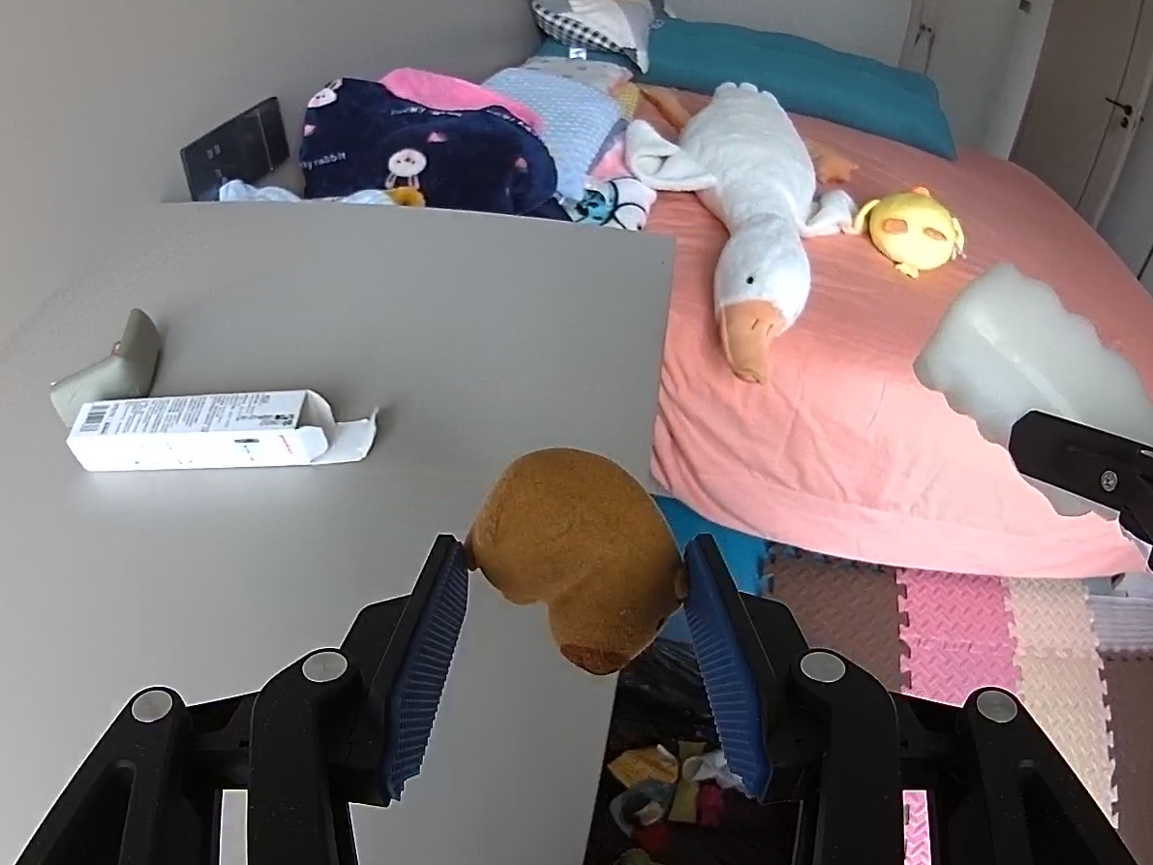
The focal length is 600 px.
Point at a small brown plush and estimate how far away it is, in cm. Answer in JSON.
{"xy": [566, 530], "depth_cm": 10.8}
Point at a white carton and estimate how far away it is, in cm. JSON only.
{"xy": [217, 429], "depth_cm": 23.3}
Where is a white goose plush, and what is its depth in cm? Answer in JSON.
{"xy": [739, 149], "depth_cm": 96.9}
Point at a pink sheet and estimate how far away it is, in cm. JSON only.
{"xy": [846, 460], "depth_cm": 88.3}
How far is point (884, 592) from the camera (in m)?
1.027
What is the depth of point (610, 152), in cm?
95.5
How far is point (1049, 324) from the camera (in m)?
0.141
